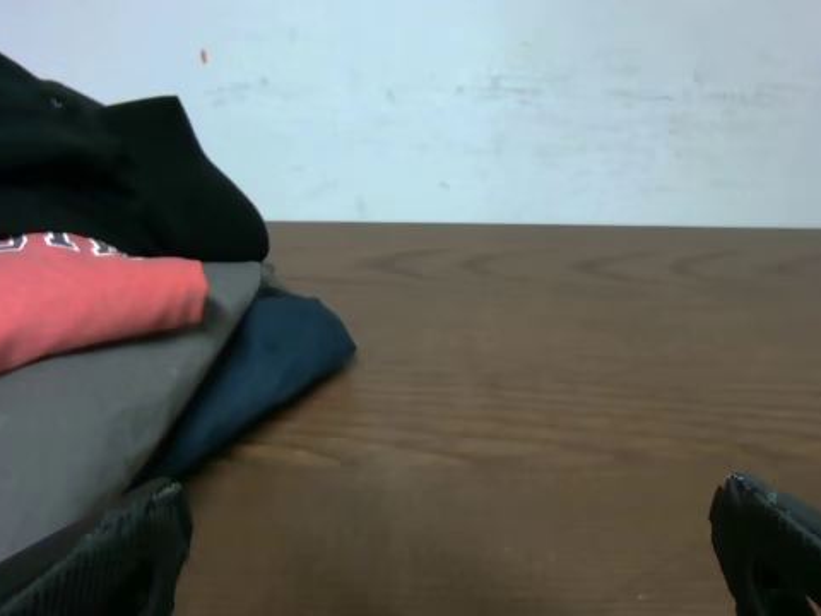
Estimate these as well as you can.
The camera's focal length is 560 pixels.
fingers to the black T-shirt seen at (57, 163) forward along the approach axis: 0.180 m
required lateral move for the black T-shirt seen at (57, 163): Left
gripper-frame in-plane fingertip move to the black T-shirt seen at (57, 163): Left: 0.178 m, up: 0.022 m
